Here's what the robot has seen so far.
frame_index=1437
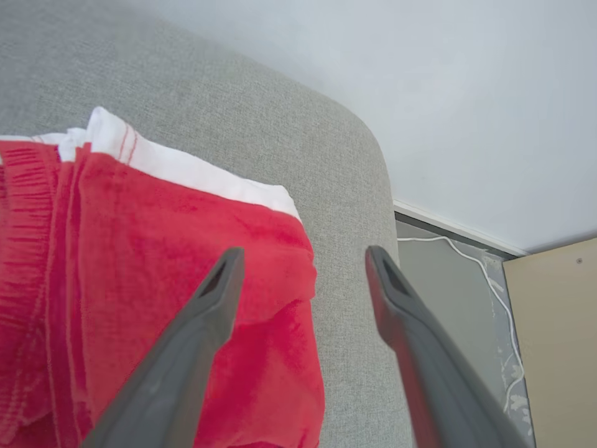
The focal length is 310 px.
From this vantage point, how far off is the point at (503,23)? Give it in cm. 32.5 cm.
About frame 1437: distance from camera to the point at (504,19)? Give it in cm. 32.2 cm.
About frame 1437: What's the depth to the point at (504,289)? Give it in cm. 86.9 cm.
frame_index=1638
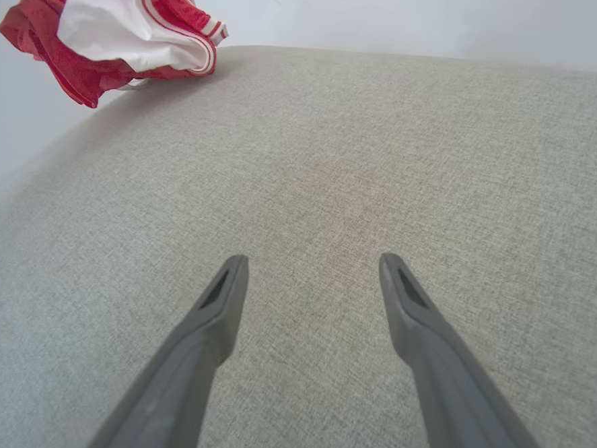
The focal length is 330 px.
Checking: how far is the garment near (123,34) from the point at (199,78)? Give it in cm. 8.6 cm.
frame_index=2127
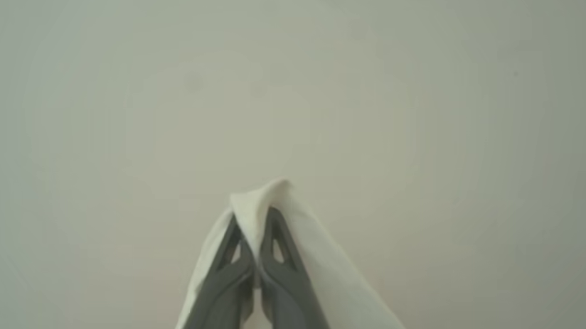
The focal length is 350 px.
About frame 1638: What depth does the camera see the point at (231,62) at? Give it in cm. 40.2 cm.
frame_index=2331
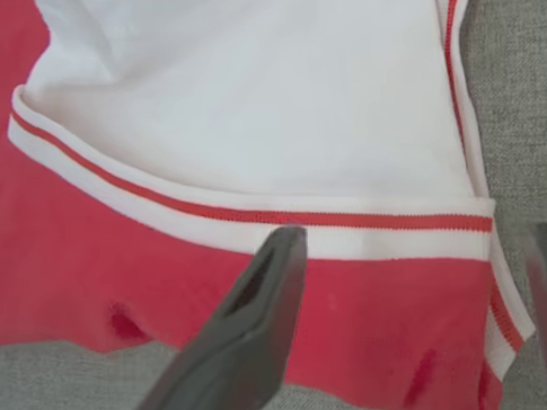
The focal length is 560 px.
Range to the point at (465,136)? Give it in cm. 13.8 cm.
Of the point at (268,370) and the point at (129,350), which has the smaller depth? The point at (268,370).
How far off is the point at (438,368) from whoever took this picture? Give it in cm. 12.4 cm.
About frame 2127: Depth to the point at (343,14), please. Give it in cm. 33.2 cm.
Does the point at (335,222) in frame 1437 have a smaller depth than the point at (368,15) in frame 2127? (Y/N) Y.
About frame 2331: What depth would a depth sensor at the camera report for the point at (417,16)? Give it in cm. 13.9 cm.
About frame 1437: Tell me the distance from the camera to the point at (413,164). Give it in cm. 56.7 cm.
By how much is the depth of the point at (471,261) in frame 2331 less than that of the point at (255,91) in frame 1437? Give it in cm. 15.9 cm.
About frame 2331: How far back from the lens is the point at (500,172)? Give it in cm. 13.5 cm.
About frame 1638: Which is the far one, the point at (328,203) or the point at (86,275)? The point at (86,275).
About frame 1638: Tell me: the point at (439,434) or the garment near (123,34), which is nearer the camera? The point at (439,434).
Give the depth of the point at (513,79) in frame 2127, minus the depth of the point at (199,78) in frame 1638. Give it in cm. -6.1 cm.
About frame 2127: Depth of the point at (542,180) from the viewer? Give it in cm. 30.2 cm.
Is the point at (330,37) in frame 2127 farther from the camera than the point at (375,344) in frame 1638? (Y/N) Y.
